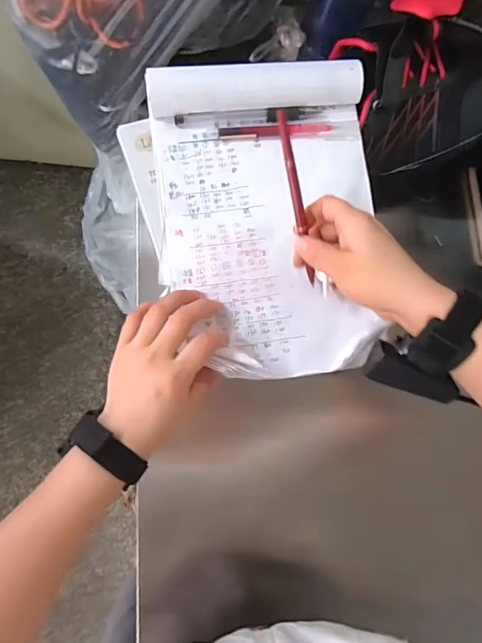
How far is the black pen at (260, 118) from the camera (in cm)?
39.7
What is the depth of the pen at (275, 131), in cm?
39.9
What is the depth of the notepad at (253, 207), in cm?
38.3
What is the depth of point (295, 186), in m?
0.35
